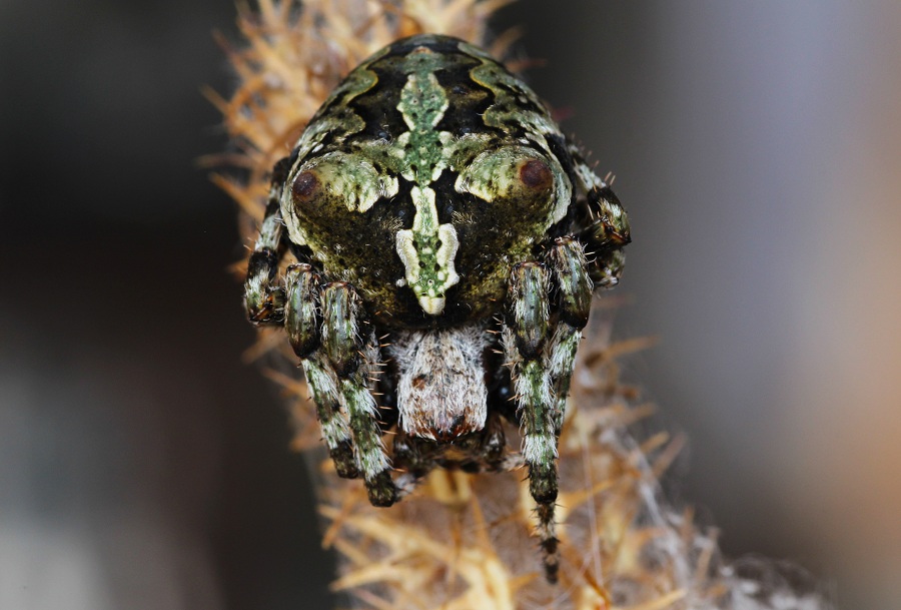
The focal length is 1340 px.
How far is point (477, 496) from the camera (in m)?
0.05
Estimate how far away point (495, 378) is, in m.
0.05
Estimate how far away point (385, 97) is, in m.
0.05
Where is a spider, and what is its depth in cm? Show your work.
Location: (436, 267)
Edges: (420, 35), (553, 580)
Apparent span = sqrt((553 - 420)^2 + (580 - 35)^2) = 561 px
Physical span: about 1.9 cm
Distance = focal length * physical span / apparent span = 1340 * 1.9 / 561 = 4.5 cm
